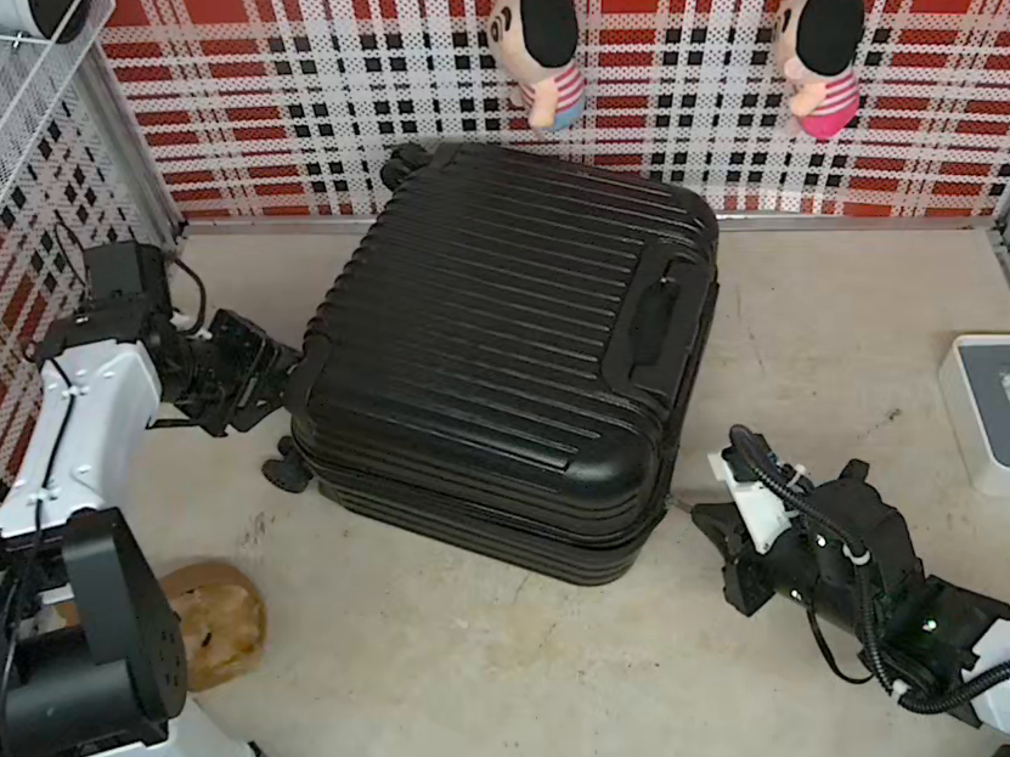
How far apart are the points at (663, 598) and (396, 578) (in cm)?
27.2
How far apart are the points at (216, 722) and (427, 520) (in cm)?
26.4
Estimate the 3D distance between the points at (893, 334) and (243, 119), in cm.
87.5
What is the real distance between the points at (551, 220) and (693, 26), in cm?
31.1
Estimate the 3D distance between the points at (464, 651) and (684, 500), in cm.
26.3
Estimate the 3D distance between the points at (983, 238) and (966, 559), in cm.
50.5
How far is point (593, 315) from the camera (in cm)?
86.9
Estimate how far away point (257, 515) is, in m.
0.962
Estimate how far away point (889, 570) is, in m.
0.628
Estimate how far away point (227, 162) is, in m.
1.207
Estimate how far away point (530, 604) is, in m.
0.900
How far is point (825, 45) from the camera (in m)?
0.975
